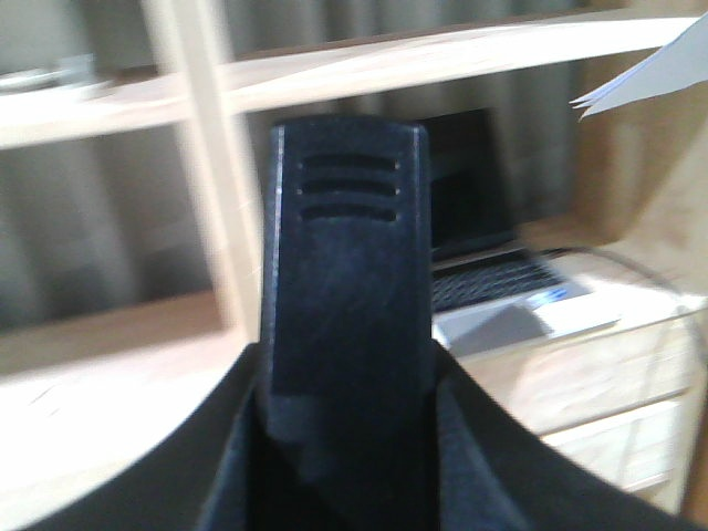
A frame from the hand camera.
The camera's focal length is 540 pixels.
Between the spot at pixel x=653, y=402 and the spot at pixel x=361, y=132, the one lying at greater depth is the spot at pixel x=653, y=402.
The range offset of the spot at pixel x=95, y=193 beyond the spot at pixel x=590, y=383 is 10 cm.
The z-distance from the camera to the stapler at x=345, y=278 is 10 cm.
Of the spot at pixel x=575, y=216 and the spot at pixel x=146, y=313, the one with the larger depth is the spot at pixel x=575, y=216.
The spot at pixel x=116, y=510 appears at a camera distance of 6 cm.
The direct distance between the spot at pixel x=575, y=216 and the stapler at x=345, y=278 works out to 92 cm.
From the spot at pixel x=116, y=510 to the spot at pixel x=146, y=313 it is 75 cm.
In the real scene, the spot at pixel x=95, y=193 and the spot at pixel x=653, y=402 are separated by 83 cm, point to point.
